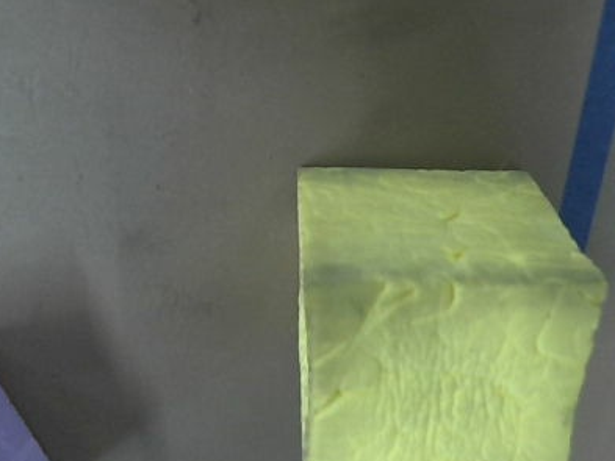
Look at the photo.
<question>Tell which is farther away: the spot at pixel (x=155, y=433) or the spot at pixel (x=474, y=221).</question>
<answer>spot at pixel (x=155, y=433)</answer>
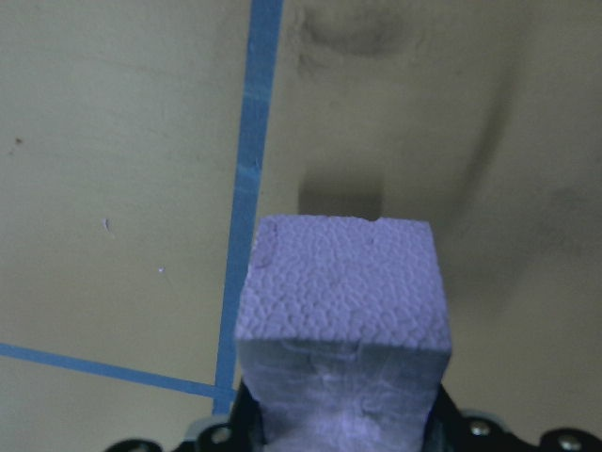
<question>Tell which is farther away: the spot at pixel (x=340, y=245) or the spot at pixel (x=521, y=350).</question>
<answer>spot at pixel (x=521, y=350)</answer>
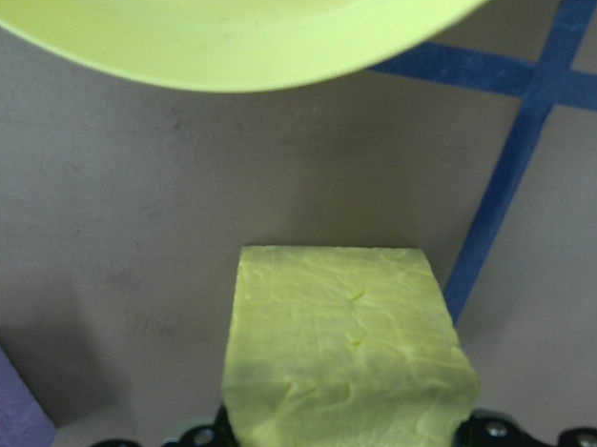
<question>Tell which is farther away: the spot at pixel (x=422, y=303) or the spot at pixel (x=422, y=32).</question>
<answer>spot at pixel (x=422, y=303)</answer>
